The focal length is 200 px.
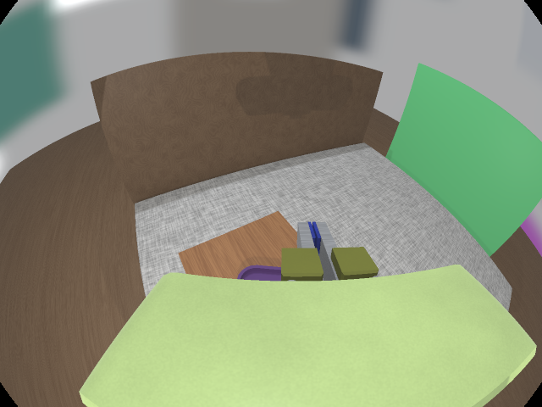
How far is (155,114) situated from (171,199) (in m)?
0.251

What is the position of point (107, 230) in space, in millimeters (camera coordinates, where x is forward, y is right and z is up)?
(1202, -1277, -208)

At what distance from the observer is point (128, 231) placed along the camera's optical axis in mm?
1224

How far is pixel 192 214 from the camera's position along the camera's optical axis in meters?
0.519

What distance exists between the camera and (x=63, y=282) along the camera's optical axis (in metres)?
0.817

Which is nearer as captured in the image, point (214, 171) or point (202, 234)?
point (202, 234)

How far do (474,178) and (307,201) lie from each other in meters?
0.903

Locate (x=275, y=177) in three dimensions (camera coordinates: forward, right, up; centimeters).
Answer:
(65.9, 1.5, 8.5)

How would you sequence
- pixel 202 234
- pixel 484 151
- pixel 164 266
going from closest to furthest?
pixel 164 266, pixel 202 234, pixel 484 151

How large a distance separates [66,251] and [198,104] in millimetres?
1669

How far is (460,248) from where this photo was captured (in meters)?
0.482

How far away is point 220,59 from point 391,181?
0.740 metres

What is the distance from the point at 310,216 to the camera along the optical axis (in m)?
0.548

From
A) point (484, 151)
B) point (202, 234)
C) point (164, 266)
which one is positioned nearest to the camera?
point (164, 266)

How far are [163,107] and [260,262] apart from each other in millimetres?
450

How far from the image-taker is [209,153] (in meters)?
0.588

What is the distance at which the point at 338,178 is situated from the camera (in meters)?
0.686

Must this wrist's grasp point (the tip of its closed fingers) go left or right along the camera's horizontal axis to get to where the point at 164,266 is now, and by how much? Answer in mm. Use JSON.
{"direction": "left", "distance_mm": 272}

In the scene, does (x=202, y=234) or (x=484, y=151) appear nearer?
(x=202, y=234)

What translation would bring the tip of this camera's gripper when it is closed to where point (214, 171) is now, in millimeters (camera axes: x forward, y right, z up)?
(499, -215, 126)

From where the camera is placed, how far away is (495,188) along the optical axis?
0.523 meters

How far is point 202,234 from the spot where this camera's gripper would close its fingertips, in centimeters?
39.1

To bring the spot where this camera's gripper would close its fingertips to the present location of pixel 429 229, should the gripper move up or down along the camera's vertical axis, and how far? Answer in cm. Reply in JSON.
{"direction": "down", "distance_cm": 6.8}

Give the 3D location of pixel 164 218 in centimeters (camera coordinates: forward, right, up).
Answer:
(50.1, -29.2, -4.1)

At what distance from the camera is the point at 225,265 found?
42.4 centimetres

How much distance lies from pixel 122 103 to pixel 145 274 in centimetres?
41.1
